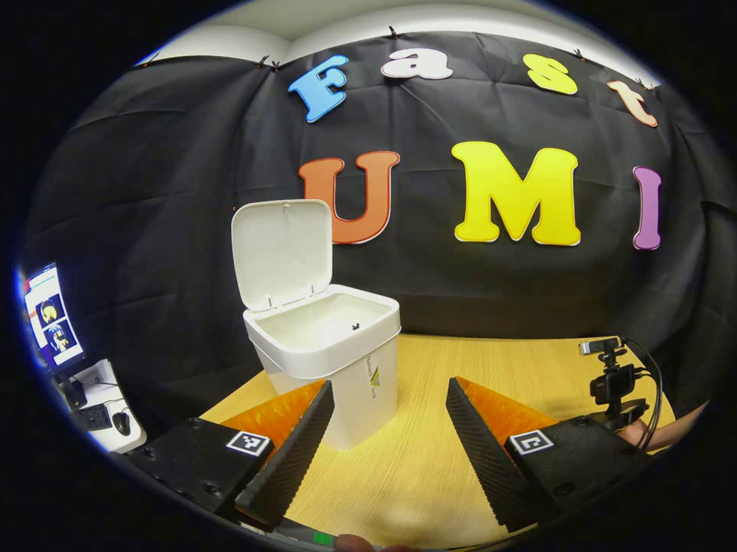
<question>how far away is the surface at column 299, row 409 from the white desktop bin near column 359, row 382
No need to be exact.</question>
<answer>About 0.21 m.</answer>
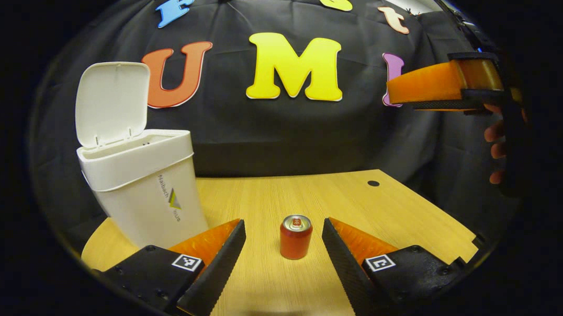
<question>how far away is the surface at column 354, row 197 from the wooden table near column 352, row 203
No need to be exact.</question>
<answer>About 0.05 m.</answer>
